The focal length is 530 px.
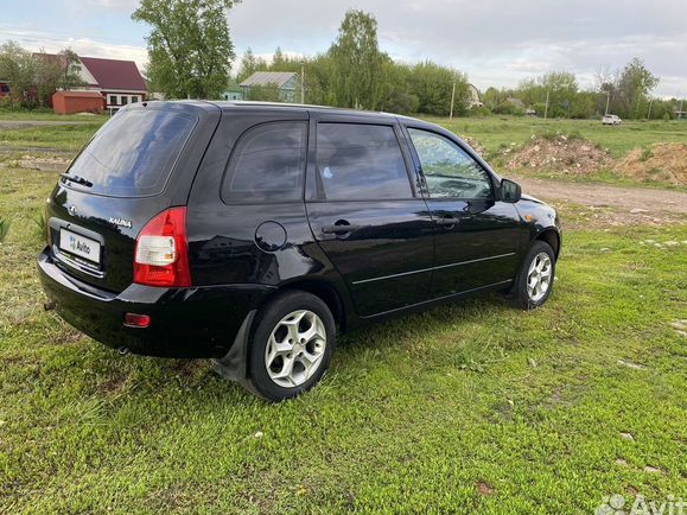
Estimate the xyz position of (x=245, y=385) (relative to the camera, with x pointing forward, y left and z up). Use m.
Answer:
(3.19, 0.59, -0.76)

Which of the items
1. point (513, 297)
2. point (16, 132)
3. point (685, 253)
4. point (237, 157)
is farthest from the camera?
point (16, 132)

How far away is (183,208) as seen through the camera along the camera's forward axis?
2800 millimetres

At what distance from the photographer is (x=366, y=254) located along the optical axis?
11.6ft

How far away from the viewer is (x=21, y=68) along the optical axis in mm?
53318

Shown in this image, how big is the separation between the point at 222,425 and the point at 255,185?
138 cm

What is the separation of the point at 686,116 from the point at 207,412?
311 ft

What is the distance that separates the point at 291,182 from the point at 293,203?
0.48 ft

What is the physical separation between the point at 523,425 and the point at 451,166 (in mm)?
2127

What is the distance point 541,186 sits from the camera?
52.2ft

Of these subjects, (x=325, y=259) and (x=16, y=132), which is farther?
(x=16, y=132)

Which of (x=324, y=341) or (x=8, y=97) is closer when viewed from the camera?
(x=324, y=341)

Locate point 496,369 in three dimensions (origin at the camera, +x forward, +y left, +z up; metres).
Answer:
(3.91, -1.11, -0.82)

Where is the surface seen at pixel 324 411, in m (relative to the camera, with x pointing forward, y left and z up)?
(3.23, 0.11, -0.93)

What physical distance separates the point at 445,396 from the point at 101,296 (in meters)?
2.19

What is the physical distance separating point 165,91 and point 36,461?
47.9m

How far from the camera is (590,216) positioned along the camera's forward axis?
11.1 meters

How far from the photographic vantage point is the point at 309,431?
9.95 feet

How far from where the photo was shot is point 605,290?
5859 millimetres

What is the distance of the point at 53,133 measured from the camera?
29085mm

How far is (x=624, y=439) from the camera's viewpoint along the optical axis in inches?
121

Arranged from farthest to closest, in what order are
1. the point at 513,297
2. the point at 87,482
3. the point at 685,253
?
the point at 685,253, the point at 513,297, the point at 87,482
